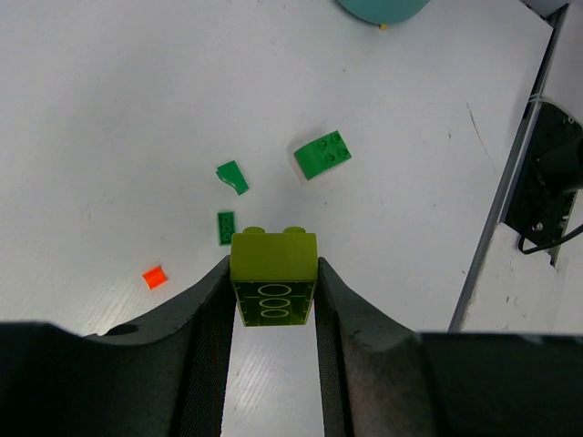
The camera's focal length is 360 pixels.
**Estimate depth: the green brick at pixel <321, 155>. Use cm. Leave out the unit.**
35.0

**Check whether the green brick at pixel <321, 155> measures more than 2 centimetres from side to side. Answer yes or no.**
Yes

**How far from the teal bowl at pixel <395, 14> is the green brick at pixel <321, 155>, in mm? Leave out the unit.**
201

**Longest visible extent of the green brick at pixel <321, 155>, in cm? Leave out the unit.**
5.0

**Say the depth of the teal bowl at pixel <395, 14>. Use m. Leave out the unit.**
0.404

